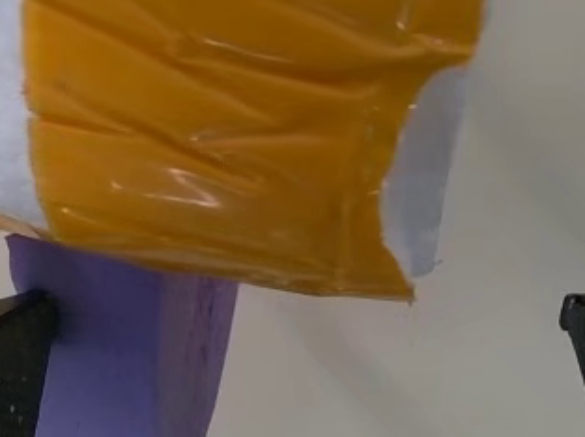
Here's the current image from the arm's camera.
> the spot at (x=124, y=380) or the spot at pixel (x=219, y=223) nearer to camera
the spot at pixel (x=219, y=223)
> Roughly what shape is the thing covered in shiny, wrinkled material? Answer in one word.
Rectangular
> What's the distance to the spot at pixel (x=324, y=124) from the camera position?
6.2 cm
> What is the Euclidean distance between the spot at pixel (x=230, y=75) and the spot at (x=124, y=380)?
5.6 cm
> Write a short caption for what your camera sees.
Orange-taped object above a purple item
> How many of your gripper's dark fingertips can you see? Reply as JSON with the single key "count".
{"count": 2}
